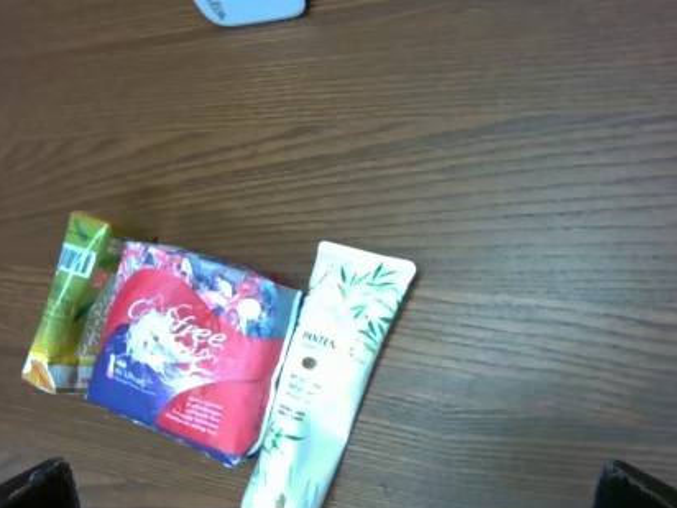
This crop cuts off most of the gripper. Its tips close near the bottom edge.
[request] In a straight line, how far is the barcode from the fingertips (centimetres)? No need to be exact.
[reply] I estimate 35 centimetres.
